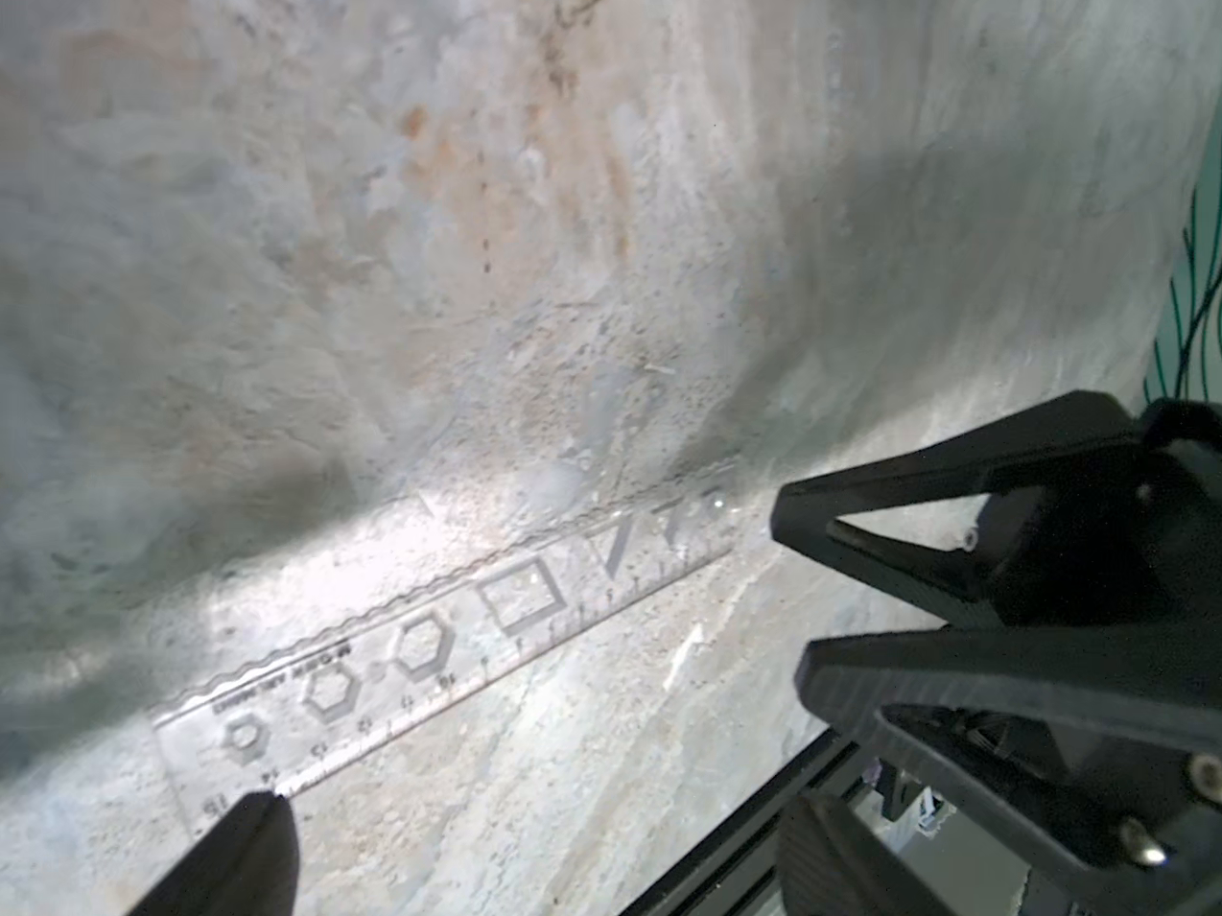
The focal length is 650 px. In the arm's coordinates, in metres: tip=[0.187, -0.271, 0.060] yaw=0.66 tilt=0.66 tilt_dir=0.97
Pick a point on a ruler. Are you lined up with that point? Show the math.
Ruler: at (296, 716)
Going straight down, the gripper lands at: (383, 652)
Error right in the image ≈ -0.018 m
Error up in the image ≈ -0.006 m
Image right, in the arm's axes = (cos(yaw), sin(yaw)) = (cos(0.66), sin(0.66)) = (0.790, 0.613)
Image up, in the arm's axes = (-sin(yaw), cos(yaw)) = (-0.613, 0.790)
Move = error right × image right + error up × image up = -0.018 × (0.790, 0.613) + (-0.006) × (-0.613, 0.790) = (-0.011, -0.016) m
Goal = tip + move = (0.187, -0.271) + (-0.011, -0.016) = (0.176, -0.287) m
Length of the move = √((-0.011)² + (-0.016)²) = 0.019 m
Lined up (within 0.02 m)? 0.019 < 0.02, so yes
